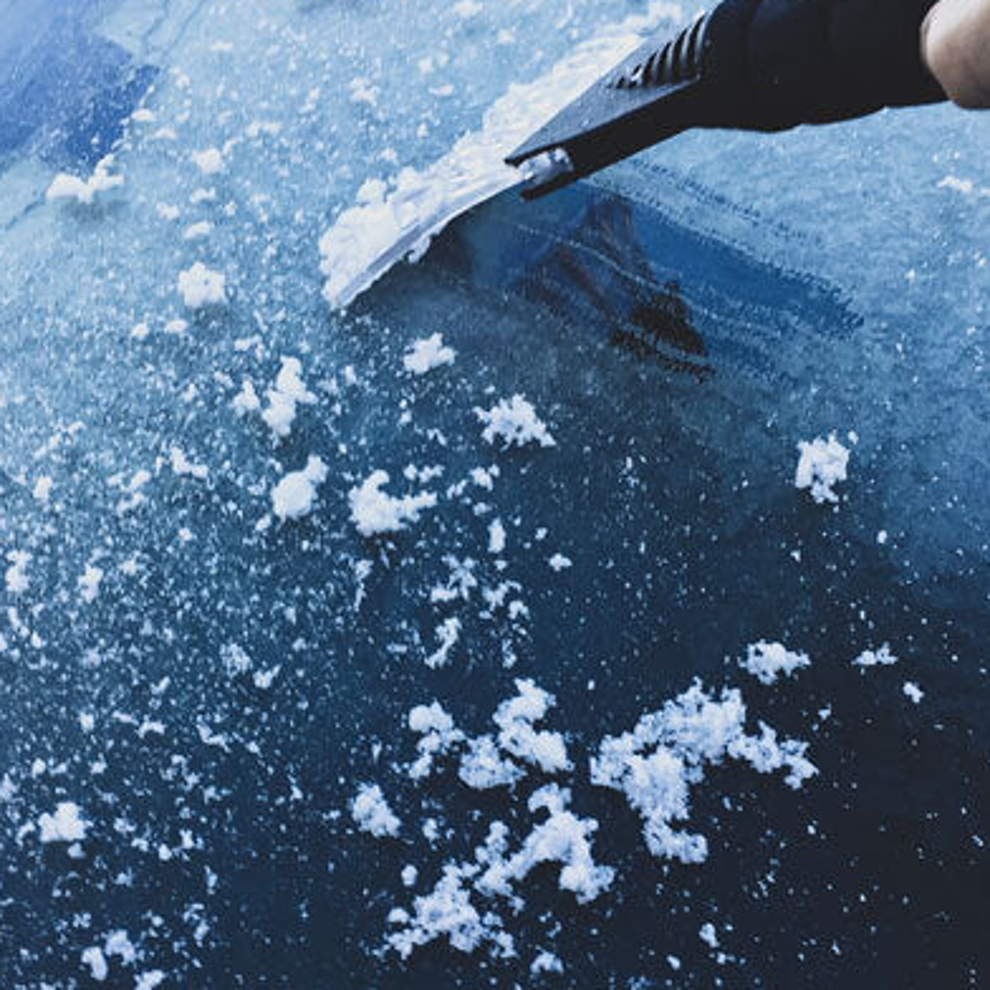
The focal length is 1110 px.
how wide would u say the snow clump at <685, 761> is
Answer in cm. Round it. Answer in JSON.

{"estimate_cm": 5}

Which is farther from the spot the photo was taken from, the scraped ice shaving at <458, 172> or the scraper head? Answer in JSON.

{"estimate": "scraped ice shaving"}

